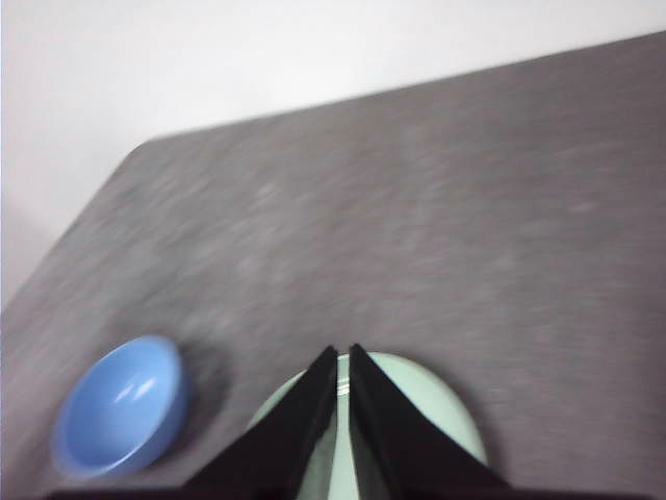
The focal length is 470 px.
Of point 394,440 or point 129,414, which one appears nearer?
point 394,440

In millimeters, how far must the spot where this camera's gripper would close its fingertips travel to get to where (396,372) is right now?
275

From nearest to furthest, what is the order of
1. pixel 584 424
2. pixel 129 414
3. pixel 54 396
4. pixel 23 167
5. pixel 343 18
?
pixel 584 424, pixel 129 414, pixel 54 396, pixel 343 18, pixel 23 167

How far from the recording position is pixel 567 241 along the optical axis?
424mm

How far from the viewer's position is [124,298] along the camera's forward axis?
0.645 m

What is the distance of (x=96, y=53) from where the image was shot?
832mm

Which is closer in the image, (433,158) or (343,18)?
(433,158)

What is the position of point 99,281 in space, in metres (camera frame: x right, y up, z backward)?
(-0.358, -0.049, -0.698)

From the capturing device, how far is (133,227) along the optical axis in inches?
30.13

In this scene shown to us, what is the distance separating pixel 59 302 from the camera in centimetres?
70.4

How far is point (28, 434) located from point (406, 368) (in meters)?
0.467

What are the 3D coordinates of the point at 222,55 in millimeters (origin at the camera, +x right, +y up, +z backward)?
(-192, 311, -760)

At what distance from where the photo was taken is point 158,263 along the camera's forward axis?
2.195ft

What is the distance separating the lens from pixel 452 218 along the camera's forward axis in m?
0.498

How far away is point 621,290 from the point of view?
0.374m

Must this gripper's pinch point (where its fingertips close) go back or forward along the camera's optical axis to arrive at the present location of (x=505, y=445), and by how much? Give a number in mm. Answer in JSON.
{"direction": "forward", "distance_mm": 213}

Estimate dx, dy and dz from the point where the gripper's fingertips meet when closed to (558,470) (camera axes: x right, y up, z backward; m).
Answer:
(0.143, -0.118, -0.190)

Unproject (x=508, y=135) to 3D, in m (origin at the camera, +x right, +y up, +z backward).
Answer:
(0.194, 0.131, -0.547)

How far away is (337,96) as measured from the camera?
75.9cm

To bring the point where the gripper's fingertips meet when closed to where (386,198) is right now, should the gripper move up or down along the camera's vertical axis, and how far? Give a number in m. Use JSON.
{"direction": "up", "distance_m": 0.090}

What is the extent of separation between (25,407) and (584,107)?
752 mm

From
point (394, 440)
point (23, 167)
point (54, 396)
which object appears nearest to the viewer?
point (394, 440)

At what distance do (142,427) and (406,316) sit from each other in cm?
29.3

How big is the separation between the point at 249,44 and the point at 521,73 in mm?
405

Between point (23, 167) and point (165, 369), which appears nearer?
point (165, 369)

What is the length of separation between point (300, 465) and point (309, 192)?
22.59 inches

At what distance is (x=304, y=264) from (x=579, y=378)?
1.001 feet
